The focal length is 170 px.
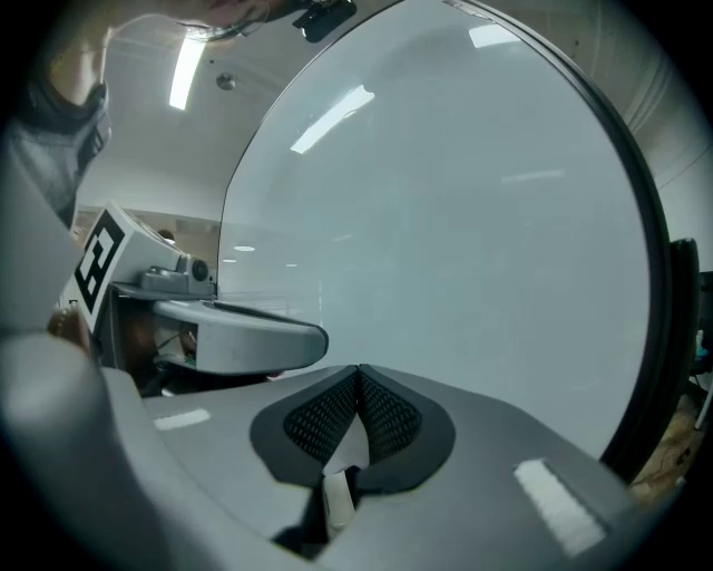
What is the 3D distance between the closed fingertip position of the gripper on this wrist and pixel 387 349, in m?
0.036

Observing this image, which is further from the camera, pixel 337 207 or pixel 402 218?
pixel 337 207

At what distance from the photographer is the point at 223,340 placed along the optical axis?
0.222 feet

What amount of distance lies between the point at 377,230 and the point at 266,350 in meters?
0.112

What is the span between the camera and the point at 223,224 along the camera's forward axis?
2.128 ft

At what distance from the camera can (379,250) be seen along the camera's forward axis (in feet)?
0.423

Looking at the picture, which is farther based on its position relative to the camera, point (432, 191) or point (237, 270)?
point (237, 270)

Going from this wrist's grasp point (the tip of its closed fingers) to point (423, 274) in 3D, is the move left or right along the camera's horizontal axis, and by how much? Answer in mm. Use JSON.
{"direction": "right", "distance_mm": 51}

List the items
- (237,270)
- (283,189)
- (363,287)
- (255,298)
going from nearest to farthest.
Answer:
(363,287), (283,189), (255,298), (237,270)

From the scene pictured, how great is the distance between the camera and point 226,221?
0.583m

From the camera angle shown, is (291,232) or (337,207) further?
(291,232)

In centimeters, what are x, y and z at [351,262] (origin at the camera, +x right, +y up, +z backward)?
(-0.6, 1.7, -14.8)

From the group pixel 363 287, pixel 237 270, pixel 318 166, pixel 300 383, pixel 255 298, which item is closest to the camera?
pixel 300 383

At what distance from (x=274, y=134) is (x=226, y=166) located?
2.131m

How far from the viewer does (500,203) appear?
0.074m

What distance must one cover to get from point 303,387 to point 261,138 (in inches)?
24.17

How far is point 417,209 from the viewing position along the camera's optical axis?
0.108 metres

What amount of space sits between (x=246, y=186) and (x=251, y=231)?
190mm

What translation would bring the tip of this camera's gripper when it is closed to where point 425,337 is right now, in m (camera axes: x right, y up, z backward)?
(0.053, 0.015, -0.001)

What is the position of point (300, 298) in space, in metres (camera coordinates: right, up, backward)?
(-0.071, -0.020, -0.201)

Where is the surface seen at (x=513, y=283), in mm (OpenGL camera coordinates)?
(84, -1, -73)

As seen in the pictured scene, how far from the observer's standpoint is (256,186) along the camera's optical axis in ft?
1.074

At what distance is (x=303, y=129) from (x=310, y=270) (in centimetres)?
23.0

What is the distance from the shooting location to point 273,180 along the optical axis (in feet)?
0.862

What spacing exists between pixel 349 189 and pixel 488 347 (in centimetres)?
16.6

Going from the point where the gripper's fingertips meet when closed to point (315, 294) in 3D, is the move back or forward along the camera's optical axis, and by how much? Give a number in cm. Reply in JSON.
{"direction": "forward", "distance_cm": 7.5}

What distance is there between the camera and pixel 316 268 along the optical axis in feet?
0.587
